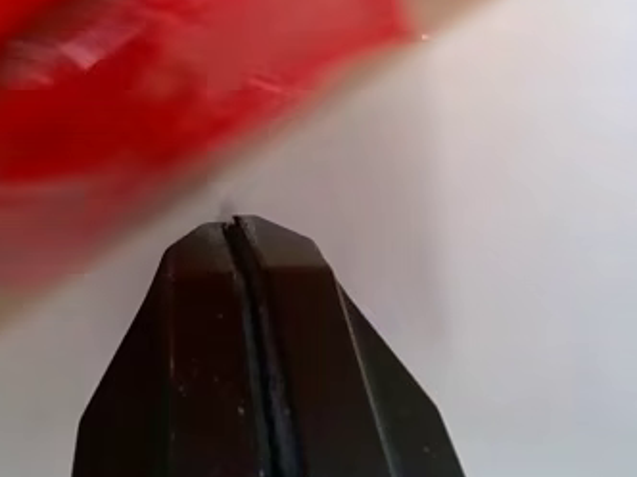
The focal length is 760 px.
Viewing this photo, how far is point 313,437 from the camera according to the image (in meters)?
0.06

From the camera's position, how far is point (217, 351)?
0.07m

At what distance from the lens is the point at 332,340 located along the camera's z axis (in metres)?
0.07

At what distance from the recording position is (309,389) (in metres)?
0.07

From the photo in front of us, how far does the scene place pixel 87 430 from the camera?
0.06 meters

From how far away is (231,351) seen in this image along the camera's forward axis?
67 mm

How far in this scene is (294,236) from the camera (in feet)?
0.26

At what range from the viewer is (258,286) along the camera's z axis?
0.239ft

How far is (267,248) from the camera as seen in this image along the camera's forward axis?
0.253 feet
